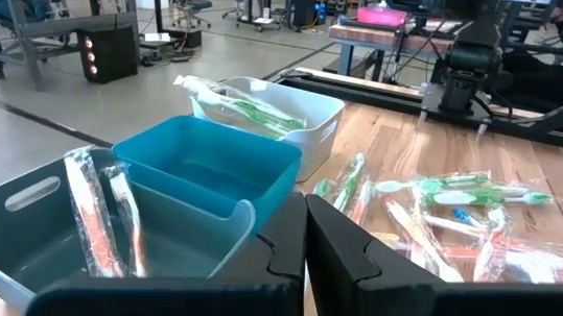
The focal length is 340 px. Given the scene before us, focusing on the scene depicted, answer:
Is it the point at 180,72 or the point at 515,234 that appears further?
the point at 180,72

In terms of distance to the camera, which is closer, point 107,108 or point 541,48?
point 541,48

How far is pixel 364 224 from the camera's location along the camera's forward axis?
1.276 feet

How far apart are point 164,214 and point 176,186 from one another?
0.032m

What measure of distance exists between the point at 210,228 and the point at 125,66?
11.719 ft

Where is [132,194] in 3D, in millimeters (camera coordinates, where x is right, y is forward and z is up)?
(-145, 324, -35)

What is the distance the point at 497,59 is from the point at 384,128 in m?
0.228

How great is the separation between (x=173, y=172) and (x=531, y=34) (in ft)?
7.194

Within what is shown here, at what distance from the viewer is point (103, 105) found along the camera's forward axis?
275.4cm

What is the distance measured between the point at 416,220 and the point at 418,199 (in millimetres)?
40

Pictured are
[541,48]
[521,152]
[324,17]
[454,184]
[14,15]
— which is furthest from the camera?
[324,17]

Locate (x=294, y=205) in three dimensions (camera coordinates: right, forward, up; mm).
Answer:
(3, 95, -13)

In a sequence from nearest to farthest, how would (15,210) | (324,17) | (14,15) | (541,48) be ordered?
(15,210), (541,48), (14,15), (324,17)

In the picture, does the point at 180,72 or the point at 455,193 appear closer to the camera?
the point at 455,193

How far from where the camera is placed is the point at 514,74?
1.929m

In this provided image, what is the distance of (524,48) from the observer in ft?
5.016

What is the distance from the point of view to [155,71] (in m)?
3.661

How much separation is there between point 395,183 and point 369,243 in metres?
0.375

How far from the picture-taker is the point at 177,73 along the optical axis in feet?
11.922

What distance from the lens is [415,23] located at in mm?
1664

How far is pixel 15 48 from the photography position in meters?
3.117

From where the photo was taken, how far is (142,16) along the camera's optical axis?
493.2 cm

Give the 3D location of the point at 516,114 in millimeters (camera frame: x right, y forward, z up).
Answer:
(477, 693, 89)
